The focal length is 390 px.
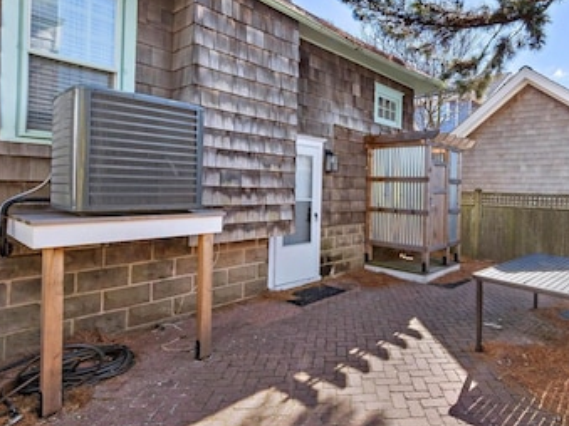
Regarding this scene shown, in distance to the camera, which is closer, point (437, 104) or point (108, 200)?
point (108, 200)

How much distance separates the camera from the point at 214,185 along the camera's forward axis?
15.3 ft

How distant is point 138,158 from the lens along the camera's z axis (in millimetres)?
3358

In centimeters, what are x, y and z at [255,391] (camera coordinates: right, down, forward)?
(-15, 133, 315)

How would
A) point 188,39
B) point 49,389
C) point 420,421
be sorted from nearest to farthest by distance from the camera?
point 420,421 → point 49,389 → point 188,39

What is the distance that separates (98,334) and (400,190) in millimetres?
4658

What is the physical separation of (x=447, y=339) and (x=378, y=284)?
2295 mm

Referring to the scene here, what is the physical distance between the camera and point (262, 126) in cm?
506

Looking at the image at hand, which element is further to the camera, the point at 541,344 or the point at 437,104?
the point at 437,104

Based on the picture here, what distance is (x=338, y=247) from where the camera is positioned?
265 inches

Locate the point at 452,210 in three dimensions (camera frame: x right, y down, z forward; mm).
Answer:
(3253, -43, 6919)

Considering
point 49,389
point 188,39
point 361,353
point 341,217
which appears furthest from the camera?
point 341,217

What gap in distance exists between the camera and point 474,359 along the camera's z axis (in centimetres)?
332

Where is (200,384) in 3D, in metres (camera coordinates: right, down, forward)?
(-0.56, 1.31, 3.33)

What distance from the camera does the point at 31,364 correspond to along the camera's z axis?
3.80 meters

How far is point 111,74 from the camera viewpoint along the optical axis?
4.36 m

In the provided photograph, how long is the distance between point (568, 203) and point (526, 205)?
2.63 ft

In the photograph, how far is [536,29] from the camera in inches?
172

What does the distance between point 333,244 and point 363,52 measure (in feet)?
10.7

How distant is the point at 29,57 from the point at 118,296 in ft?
7.61

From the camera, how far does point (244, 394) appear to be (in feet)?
10.2

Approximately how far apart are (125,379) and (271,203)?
2468 mm

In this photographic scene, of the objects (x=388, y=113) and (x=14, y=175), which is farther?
(x=388, y=113)
